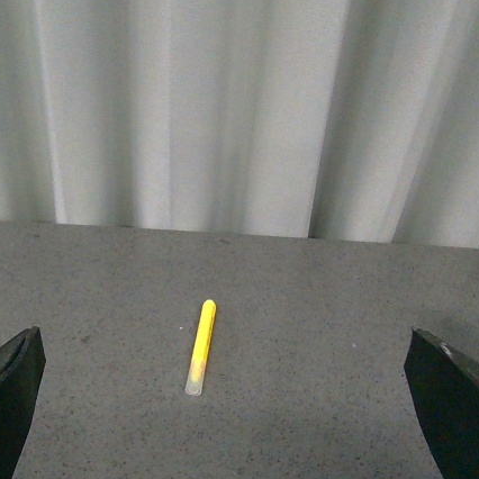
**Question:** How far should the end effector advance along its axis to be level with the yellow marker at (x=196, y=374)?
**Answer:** 239 mm.

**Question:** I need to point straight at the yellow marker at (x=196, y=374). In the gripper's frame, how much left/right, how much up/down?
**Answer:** Right 7 mm; down 250 mm.

